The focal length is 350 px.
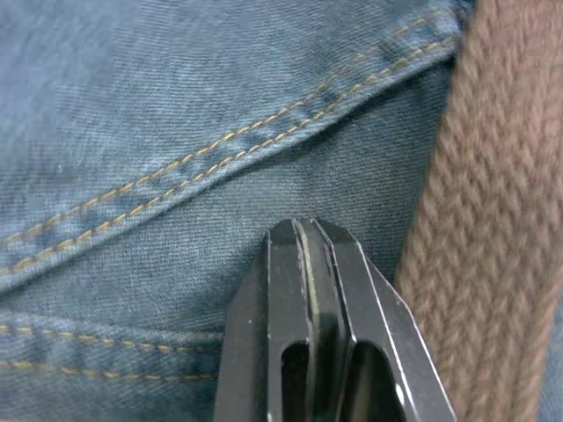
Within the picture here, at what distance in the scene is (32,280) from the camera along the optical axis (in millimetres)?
78

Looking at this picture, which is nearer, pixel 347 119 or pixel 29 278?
pixel 29 278

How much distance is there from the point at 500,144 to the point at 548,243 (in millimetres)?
26

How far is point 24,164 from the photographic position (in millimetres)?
79

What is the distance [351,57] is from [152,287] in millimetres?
80

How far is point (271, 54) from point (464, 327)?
87 mm

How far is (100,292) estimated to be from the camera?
8.2cm

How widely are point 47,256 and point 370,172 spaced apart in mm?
83

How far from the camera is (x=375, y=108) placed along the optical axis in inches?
3.85

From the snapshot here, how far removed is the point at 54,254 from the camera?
78 millimetres

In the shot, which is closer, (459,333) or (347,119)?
(459,333)

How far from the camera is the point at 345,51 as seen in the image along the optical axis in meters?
0.10

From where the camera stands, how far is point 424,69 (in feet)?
0.31

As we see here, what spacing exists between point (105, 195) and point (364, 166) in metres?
0.07

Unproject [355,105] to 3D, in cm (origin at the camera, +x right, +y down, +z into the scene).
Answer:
(2.1, -2.8, 9.4)

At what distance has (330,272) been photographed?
6.8 centimetres

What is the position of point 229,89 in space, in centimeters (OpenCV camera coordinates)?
(-1.4, -3.3, 9.5)

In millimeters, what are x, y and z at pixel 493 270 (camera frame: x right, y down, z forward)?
(50, 14, 80)

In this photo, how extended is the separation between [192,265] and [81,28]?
2.71 inches

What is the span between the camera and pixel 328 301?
0.206 ft

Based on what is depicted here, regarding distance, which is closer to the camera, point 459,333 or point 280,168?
point 459,333
